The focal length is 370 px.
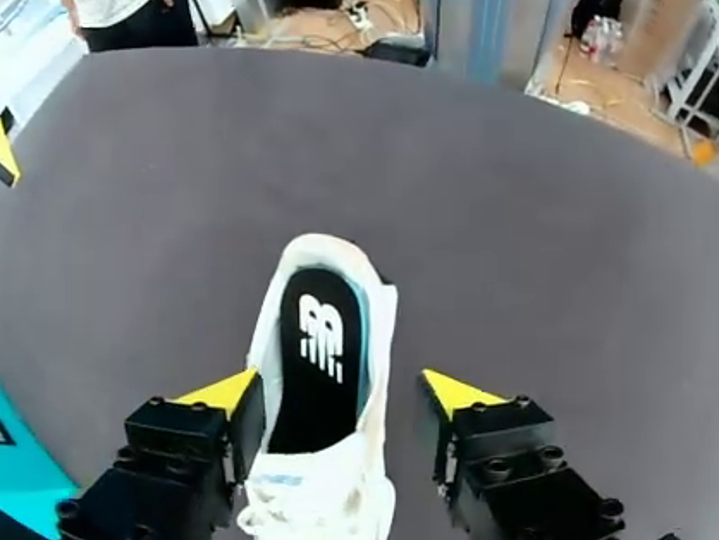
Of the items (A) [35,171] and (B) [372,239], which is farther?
(A) [35,171]

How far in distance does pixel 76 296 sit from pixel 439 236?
0.425 metres

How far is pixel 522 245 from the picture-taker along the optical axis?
325 mm

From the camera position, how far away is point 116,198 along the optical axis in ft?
1.291

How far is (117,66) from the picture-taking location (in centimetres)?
52.7

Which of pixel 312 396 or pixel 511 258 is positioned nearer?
pixel 312 396

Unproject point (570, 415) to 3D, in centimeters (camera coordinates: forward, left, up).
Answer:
(26.5, -18.6, -13.2)

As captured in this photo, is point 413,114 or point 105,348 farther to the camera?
point 413,114

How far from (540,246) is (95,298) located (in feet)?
1.594

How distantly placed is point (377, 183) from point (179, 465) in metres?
0.331

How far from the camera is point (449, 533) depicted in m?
0.239

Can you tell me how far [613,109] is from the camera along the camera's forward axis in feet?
4.226

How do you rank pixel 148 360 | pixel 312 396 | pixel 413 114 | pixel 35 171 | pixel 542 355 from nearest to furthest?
pixel 312 396, pixel 542 355, pixel 148 360, pixel 413 114, pixel 35 171

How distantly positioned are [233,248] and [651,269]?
0.445 metres

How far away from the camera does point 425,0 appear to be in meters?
0.634

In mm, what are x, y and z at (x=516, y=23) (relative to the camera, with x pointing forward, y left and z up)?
(531, -312, 461)

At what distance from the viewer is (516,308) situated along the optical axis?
0.304m

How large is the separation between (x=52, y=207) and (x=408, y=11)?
1.952 meters

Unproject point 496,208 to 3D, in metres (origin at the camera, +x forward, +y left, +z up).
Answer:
(0.341, -0.137, 0.058)

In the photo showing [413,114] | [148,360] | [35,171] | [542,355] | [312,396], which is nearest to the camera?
[312,396]

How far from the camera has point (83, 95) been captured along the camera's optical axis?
0.509 meters

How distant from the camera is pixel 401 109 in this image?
39.8cm

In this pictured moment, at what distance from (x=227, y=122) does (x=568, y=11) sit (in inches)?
27.78
